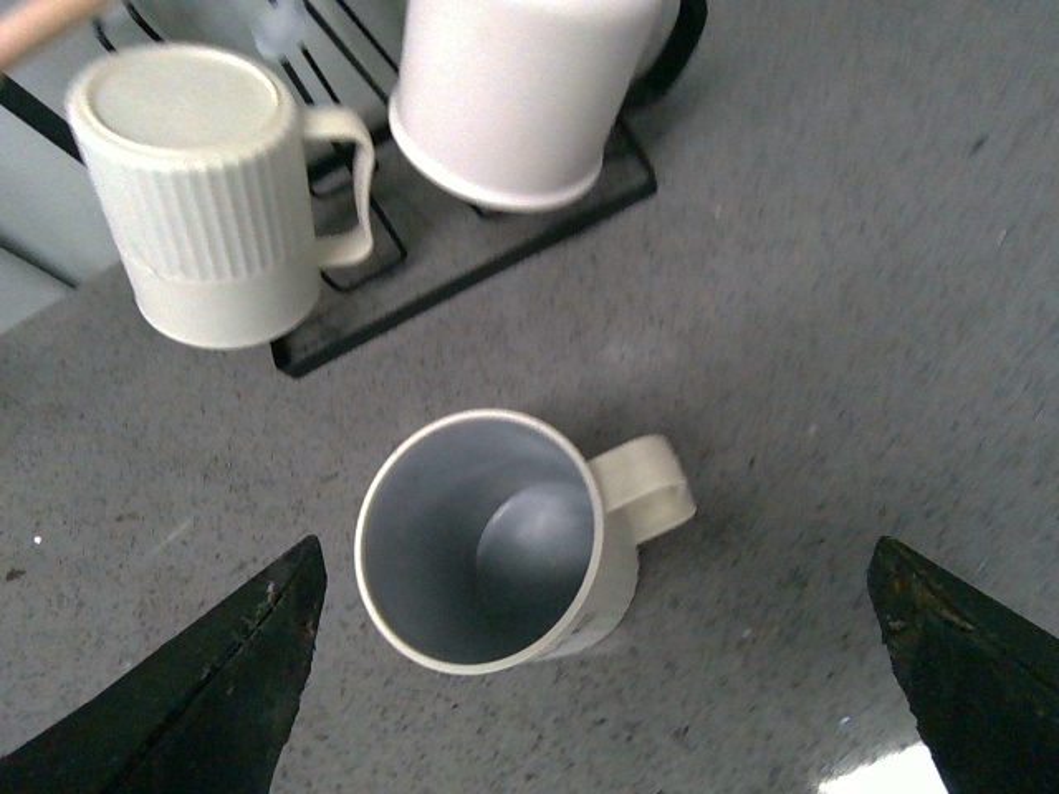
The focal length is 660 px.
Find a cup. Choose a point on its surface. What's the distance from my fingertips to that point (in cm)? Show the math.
Where the fingertips would meet: pixel (582, 552), depth ≈ 10.0 cm
Cup: pixel (192, 136), depth ≈ 23.0 cm
Ahead = object depth - fingertip depth = 23.0 - 10.0 = 13.0 cm
Right of the fingertips ≈ -12.7 cm
Down from the fingertips ≈ -11.7 cm
Total distance = √(ahead² + right² + down²) = √(13.0² + (-12.7)² + (-11.7)²) = 21.6 cm
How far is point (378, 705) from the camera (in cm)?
29.4
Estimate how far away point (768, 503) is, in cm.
27.3
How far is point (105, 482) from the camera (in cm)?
38.8
